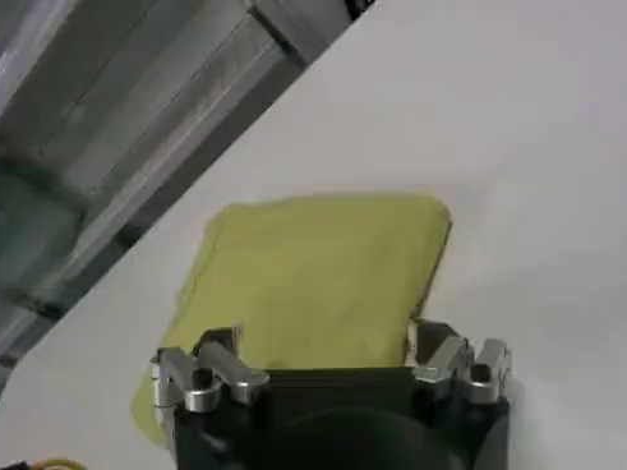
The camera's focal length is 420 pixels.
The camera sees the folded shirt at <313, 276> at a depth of 302 mm.
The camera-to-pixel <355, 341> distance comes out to 244 mm.
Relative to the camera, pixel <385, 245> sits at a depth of 267 mm.
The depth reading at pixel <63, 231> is 1340 mm.
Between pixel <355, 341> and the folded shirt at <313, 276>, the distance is 70 mm.
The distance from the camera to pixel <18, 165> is 1356 mm.
